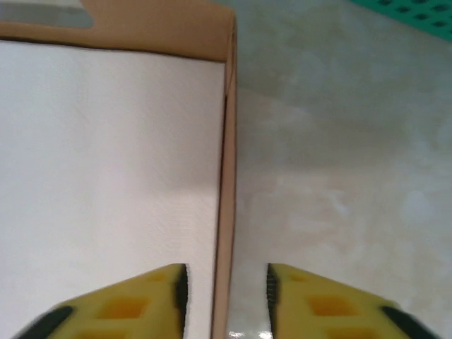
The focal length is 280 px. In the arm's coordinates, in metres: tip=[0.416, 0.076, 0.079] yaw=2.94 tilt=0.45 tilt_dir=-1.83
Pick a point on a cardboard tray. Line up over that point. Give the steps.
Cardboard tray: pixel (170, 37)
Where the gripper would land: (223, 233)
Error right in the picture ≈ -0.028 m
Error up in the picture ≈ 0.106 m
Picture right, in the arm's axes = (cos(yaw), sin(yaw)) = (cos(2.94), sin(2.94)) = (-0.980, 0.200)
Picture up, in the arm's axes = (-sin(yaw), cos(yaw)) = (-0.200, -0.980)
Move = error right * picture right + error up * picture up = -0.028 * (-0.980, 0.200) + 0.106 * (-0.200, -0.980) = (0.006, -0.109) m
Goal = tip + move = (0.416, 0.076) + (0.006, -0.109) = (0.422, -0.033) m
Distance to move = sqrt(0.006^2 + (-0.109)^2) = 0.109 m
Already lined up (within 0.02 m)? 0.109 >= 0.02, so no
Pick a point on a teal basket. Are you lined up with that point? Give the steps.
Teal basket: pixel (431, 15)
Where the gripper would land: (223, 233)
Error right in the picture ≈ 0.107 m
Error up in the picture ≈ 0.115 m
Picture right, in the arm's axes = (cos(yaw), sin(yaw)) = (cos(2.94), sin(2.94)) = (-0.980, 0.200)
Picture up, in the arm's axes = (-sin(yaw), cos(yaw)) = (-0.200, -0.980)
Move = error right * picture right + error up * picture up = 0.107 * (-0.980, 0.200) + 0.115 * (-0.200, -0.980) = (-0.128, -0.091) m
Goal = tip + move = (0.416, 0.076) + (-0.128, -0.091) = (0.288, -0.015) m
Distance to move = sqrt((-0.128)^2 + (-0.091)^2) = 0.157 m
Lined up (within 0.02 m)? 0.157 >= 0.02, so no
